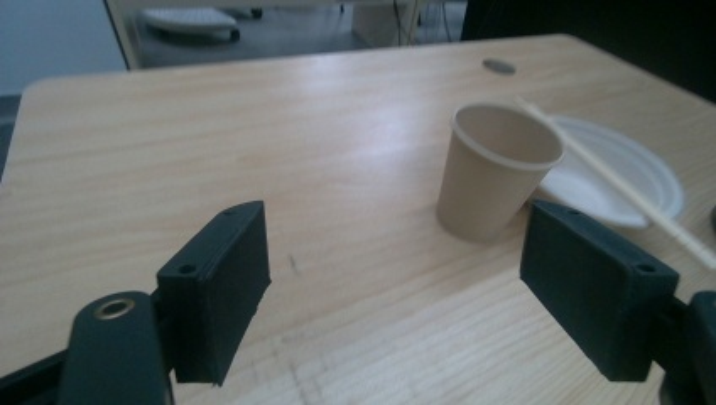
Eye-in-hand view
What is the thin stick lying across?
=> The stick is lying across a round plate.
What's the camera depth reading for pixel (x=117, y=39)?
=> 126.9 centimeters
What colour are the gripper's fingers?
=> The gripper's fingers are black.
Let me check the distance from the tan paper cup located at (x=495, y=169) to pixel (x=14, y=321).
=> 28.2 centimeters
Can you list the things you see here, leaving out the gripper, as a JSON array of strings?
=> ["table", "paper cup", "white plate", "thin stick"]
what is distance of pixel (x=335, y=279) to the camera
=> 24.2 centimeters
